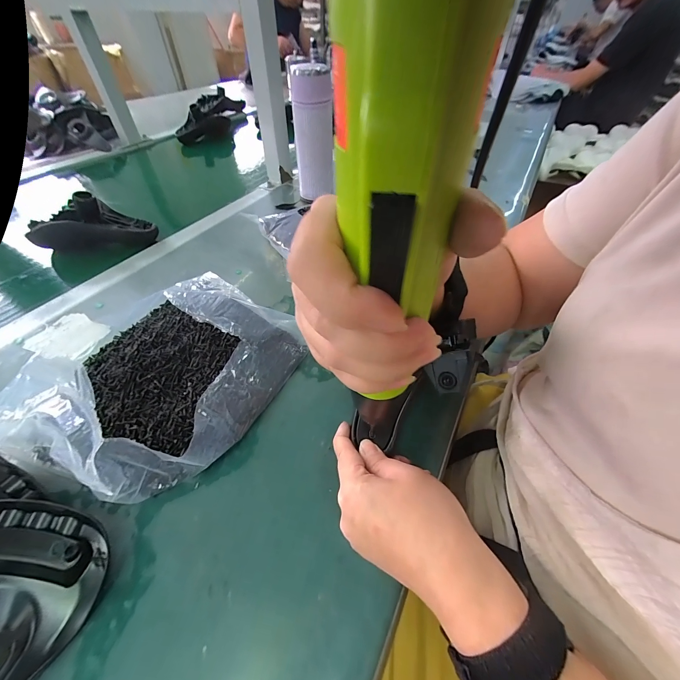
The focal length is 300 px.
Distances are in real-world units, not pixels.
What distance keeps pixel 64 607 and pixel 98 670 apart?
0.045 meters

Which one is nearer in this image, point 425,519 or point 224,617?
point 425,519

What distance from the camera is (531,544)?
0.214 meters

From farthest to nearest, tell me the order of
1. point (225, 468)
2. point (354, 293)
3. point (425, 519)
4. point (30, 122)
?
point (30, 122) → point (225, 468) → point (425, 519) → point (354, 293)

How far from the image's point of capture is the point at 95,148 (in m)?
0.797

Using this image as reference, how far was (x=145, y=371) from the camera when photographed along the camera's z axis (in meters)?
0.310

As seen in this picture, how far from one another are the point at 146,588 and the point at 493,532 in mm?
271

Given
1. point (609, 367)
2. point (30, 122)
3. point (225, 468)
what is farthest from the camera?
point (30, 122)

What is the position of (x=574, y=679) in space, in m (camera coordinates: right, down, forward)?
(0.112, 0.162, 0.142)

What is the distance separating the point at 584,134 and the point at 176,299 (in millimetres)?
2159

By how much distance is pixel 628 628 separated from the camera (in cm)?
16.3

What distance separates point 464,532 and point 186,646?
0.196 m

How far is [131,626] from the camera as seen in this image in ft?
0.654

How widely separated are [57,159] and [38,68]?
1.752m

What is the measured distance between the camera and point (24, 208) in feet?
4.034

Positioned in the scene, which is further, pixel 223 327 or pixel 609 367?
pixel 223 327

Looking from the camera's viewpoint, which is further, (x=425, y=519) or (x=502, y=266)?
(x=502, y=266)

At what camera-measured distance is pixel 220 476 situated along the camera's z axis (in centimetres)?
26.2

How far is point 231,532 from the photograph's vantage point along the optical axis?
0.237 meters

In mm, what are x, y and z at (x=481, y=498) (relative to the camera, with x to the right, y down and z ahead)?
(132, 147, 276)

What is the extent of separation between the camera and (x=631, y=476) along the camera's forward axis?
0.455 ft

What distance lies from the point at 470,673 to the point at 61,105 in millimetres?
1291

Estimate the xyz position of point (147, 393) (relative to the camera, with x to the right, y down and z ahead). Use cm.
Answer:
(-19.2, 5.4, 29.6)
